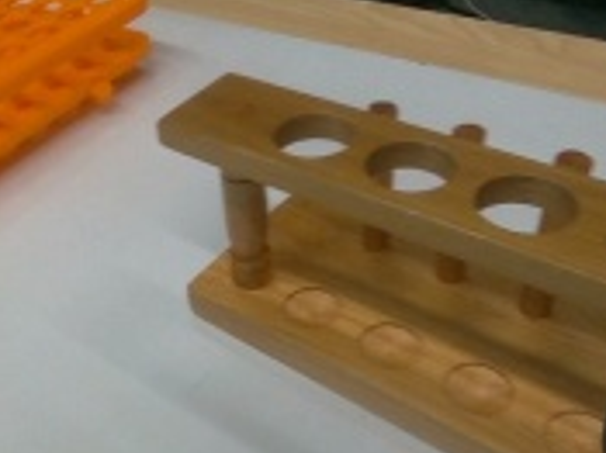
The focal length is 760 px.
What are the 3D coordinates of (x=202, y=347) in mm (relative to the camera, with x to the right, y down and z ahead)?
(-36, 44, 267)

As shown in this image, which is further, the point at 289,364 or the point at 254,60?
the point at 254,60

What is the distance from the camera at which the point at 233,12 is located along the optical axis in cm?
52.7

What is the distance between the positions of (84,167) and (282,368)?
0.525 feet

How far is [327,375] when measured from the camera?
9.81 inches

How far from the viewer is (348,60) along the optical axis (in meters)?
0.42

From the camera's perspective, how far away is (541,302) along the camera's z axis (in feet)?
0.82

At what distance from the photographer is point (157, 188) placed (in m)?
0.34

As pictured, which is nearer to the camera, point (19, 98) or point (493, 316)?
point (493, 316)

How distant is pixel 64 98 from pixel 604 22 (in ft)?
5.43

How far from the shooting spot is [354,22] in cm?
50.0

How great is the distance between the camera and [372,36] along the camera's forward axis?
0.48 meters

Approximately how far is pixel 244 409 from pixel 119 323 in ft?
0.21

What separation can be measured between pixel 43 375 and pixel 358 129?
0.14 m

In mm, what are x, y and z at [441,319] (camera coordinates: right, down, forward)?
(44, 31, 254)

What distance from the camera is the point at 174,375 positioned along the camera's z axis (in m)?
0.26

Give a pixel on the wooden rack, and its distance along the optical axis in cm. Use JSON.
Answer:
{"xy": [479, 229], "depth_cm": 18.1}

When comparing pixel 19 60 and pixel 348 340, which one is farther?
pixel 19 60
